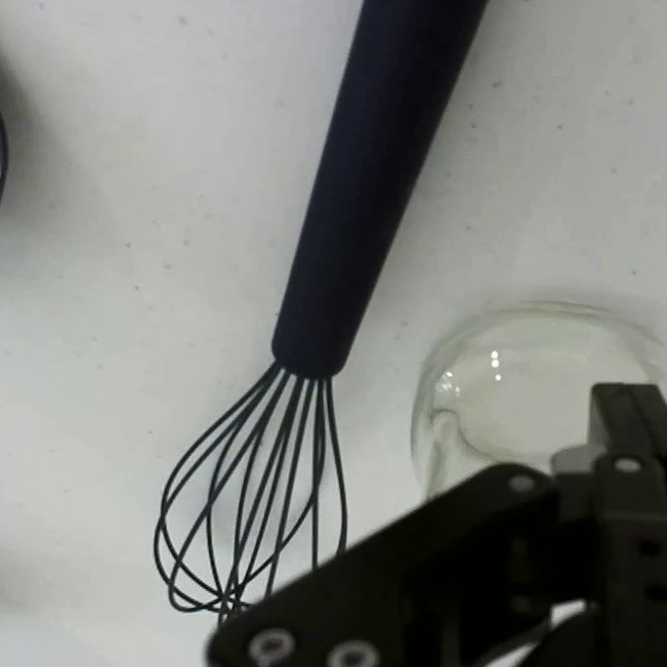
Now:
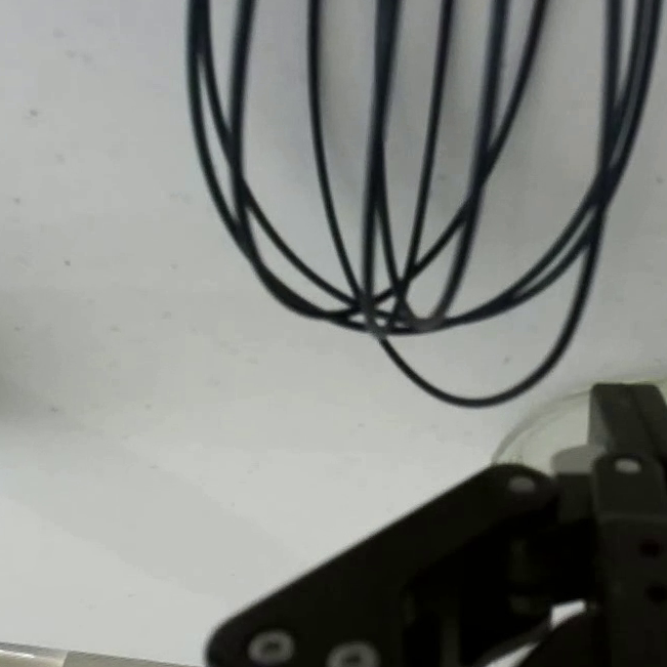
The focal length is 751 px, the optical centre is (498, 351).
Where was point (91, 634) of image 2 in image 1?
out of view
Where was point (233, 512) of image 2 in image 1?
[116, 664]
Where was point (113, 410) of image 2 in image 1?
[55, 606]
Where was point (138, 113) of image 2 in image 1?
[116, 496]
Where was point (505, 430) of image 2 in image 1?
hidden
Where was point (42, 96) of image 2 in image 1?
[70, 487]
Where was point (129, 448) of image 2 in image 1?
[58, 625]
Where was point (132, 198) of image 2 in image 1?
[102, 522]
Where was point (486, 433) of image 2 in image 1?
hidden
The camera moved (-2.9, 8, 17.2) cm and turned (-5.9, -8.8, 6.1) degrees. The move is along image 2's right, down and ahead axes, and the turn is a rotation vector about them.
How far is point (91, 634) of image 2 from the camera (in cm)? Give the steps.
Same point in image 1: out of view, so can't triangulate
Depth ~ 32.5 cm
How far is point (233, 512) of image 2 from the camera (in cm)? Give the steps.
Same point in image 1: (116, 664)
Lens distortion: small
Without the rotation = (116, 664) rotated by (5.9, 8.8, -6.1) degrees = (290, 591)
Shift in y = 591 - 512 = 79 px
Pixels from centre = 591 - 351 = 240 px
Depth = (focal length * move down - pixels from centre * move ahead) / shift = (751 * 8 - 240 * 17.2) / 79 = (6008 - 4128) / 79 = 1880 / 79 = 23.8 cm
